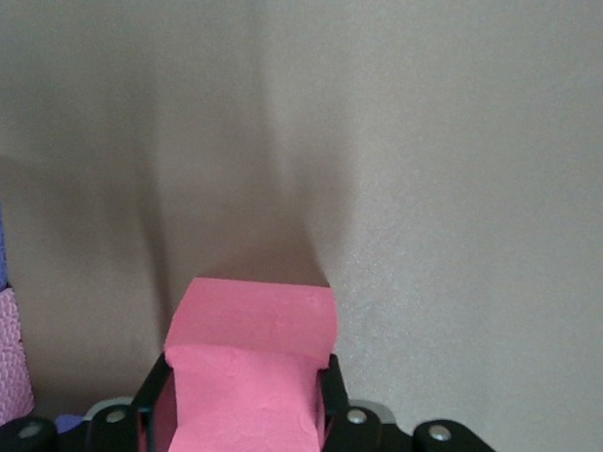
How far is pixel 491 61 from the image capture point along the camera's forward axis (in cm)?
17.7

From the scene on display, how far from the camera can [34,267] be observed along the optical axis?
0.19 metres

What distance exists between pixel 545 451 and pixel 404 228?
13.0 cm

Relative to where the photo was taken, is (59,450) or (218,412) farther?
(218,412)

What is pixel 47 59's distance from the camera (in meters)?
0.17

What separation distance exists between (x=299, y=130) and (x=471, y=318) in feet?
0.36

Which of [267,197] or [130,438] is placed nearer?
[130,438]

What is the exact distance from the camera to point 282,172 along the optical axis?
18.5 centimetres

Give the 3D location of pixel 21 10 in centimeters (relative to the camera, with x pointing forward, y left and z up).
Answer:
(16.6, 10.6, 8.2)

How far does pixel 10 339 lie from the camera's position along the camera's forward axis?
19.0cm

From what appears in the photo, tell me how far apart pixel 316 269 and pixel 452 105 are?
8.5cm

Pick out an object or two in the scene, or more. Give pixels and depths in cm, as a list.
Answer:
- red block (250, 382): 14.3 cm

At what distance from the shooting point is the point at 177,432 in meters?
0.15

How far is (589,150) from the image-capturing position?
187 millimetres

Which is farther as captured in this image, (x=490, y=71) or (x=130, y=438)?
(x=490, y=71)

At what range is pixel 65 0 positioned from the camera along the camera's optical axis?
0.17 metres

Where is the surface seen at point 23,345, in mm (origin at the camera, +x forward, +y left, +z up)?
(199, 126, -54)

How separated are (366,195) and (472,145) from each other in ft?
0.15
